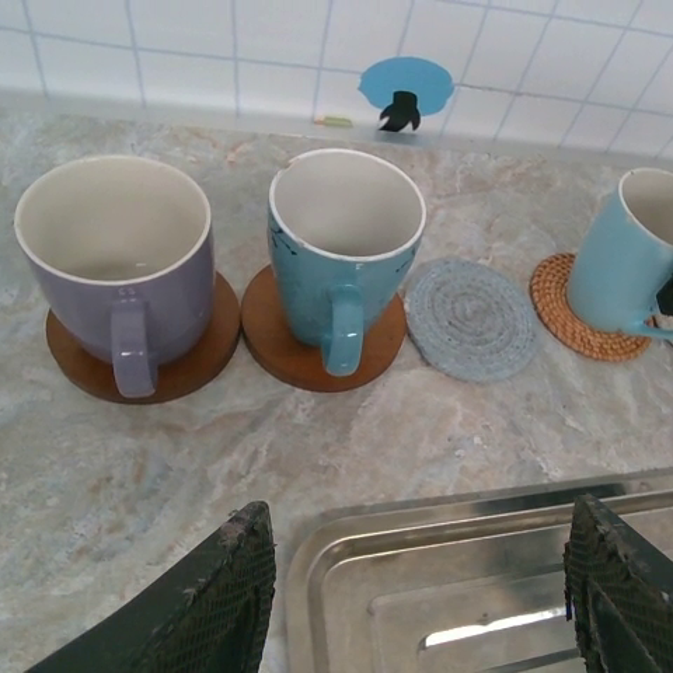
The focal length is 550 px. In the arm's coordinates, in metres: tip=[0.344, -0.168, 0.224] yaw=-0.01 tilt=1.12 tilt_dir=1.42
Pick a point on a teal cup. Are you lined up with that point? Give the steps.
Teal cup: at (342, 239)
Spot straight below the gripper: (304, 657)
Offset right in the picture ≈ -0.006 m (measured parallel to the ground, though from here the point appears right of the landing spot)
Offset up in the picture ≈ 0.220 m
Picture right, in the arm's axes = (cos(yaw), sin(yaw)) = (cos(-0.01), sin(-0.01)) = (1.000, -0.010)
Picture up, in the arm's axes = (-sin(yaw), cos(yaw)) = (0.010, 1.000)
Move = offset right × picture right + offset up × picture up = -0.006 × (1.000, -0.010) + 0.220 × (0.010, 1.000) = (-0.004, 0.220) m
New position = tip + move = (0.344, -0.168) + (-0.004, 0.220) = (0.340, 0.052) m
Length of the move = √((-0.004)² + 0.220²) = 0.220 m
Lined up (within 0.02 m)? 0.220 ≥ 0.02, so no
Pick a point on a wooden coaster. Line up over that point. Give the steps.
Wooden coaster: at (289, 358)
Spot straight below the gripper: (304, 657)
Offset right in the picture ≈ -0.028 m
Offset up in the picture ≈ 0.163 m
Picture right, in the arm's axes = (cos(yaw), sin(yaw)) = (cos(-0.01), sin(-0.01)) = (1.000, -0.010)
Picture up, in the arm's axes = (-sin(yaw), cos(yaw)) = (0.010, 1.000)
Move = offset right × picture right + offset up × picture up = -0.028 × (1.000, -0.010) + 0.163 × (0.010, 1.000) = (-0.026, 0.163) m
New position = tip + move = (0.344, -0.168) + (-0.026, 0.163) = (0.318, -0.005) m
Length of the move = √((-0.026)² + 0.163²) = 0.165 m
Lined up to begin with (within 0.02 m)? 0.165 ≥ 0.02, so no
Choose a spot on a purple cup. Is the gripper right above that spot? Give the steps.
Purple cup: at (114, 253)
Spot straight below the gripper: (304, 657)
Offset right in the picture ≈ -0.138 m
Offset up in the picture ≈ 0.204 m
Picture right, in the arm's axes = (cos(yaw), sin(yaw)) = (cos(-0.01), sin(-0.01)) = (1.000, -0.010)
Picture up, in the arm's axes = (-sin(yaw), cos(yaw)) = (0.010, 1.000)
Move = offset right × picture right + offset up × picture up = -0.138 × (1.000, -0.010) + 0.204 × (0.010, 1.000) = (-0.136, 0.205) m
New position = tip + move = (0.344, -0.168) + (-0.136, 0.205) = (0.208, 0.037) m
Length of the move = √((-0.136)² + 0.205²) = 0.246 m
Lined up (within 0.02 m)? 0.246 ≥ 0.02, so no
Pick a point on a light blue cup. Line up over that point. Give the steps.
Light blue cup: at (627, 253)
Spot straight below the gripper: (304, 657)
Offset right in the picture ≈ 0.176 m
Offset up in the picture ≈ 0.225 m
Picture right, in the arm's axes = (cos(yaw), sin(yaw)) = (cos(-0.01), sin(-0.01)) = (1.000, -0.010)
Picture up, in the arm's axes = (-sin(yaw), cos(yaw)) = (0.010, 1.000)
Move = offset right × picture right + offset up × picture up = 0.176 × (1.000, -0.010) + 0.225 × (0.010, 1.000) = (0.178, 0.223) m
New position = tip + move = (0.344, -0.168) + (0.178, 0.223) = (0.522, 0.055) m
Length of the move = √(0.178² + 0.223²) = 0.285 m
Lined up to begin with (within 0.02 m)? 0.285 ≥ 0.02, so no
